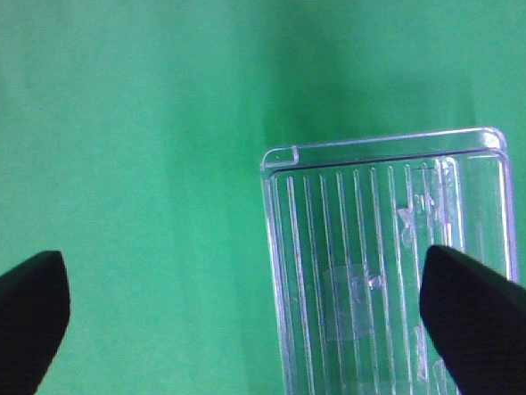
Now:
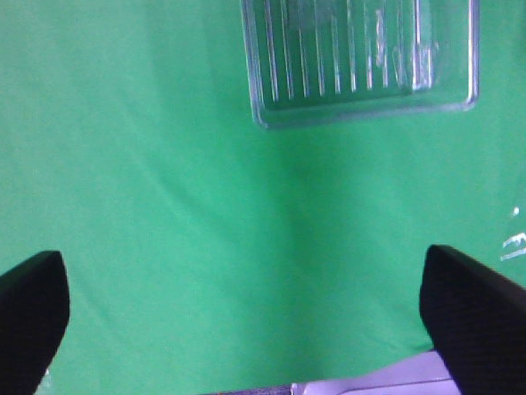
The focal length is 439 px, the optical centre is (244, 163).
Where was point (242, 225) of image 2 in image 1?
out of view
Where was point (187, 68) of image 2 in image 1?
[222, 373]
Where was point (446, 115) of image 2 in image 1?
out of view
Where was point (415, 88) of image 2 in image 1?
out of view
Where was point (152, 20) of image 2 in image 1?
[188, 328]
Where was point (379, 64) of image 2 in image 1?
[420, 379]
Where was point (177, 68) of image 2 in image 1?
[212, 373]
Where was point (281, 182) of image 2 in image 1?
out of view
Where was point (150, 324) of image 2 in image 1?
out of view
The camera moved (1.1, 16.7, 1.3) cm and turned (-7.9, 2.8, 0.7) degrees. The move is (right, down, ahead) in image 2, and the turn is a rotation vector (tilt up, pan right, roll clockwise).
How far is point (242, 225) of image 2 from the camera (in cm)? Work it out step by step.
In image 1: out of view, so can't triangulate
Estimated depth: about 33.1 cm
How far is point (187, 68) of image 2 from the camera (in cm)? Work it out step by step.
In image 1: (222, 373)
Lens distortion: small
With the camera's turn undone = (222, 373) rotated by (7.9, -2.8, -0.7) degrees = (204, 304)
Disparity in y = 304 - 68 = 236 px
Pixels from centre = 304 - 163 = 141 px
Depth = (focal length * move down - pixels from centre * move ahead) / disparity = (439 * 16.7 - 141 * 1.3) / 236 = (7331.3 - 183.3) / 236 = 7148 / 236 = 30.3 cm
